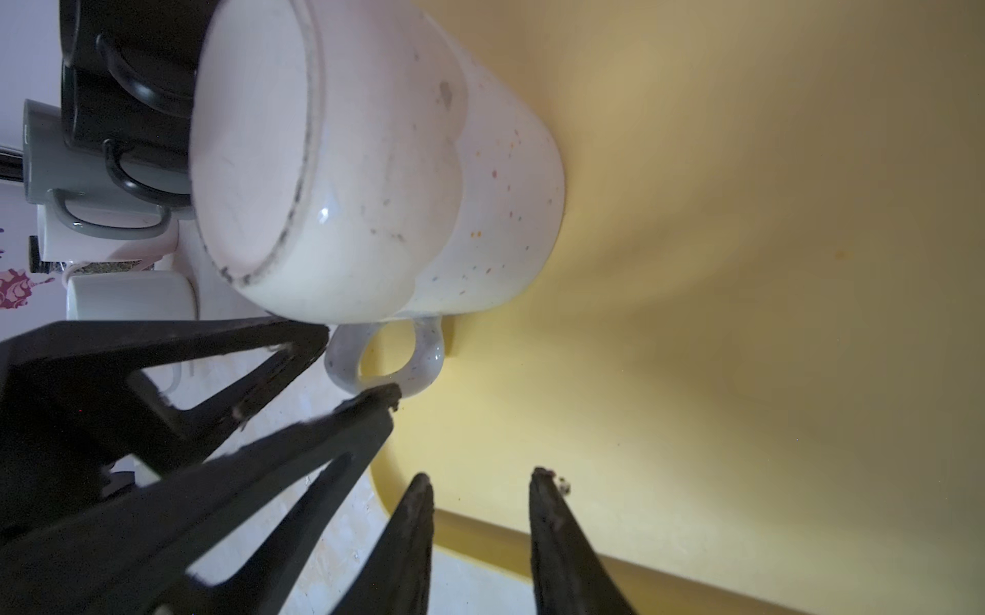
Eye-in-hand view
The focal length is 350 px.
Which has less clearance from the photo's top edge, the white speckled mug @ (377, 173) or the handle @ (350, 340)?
The white speckled mug
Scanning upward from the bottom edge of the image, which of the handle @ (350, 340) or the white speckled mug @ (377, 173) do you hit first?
The handle
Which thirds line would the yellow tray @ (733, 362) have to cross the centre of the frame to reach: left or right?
Left
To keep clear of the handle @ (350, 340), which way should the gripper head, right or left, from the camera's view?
Right
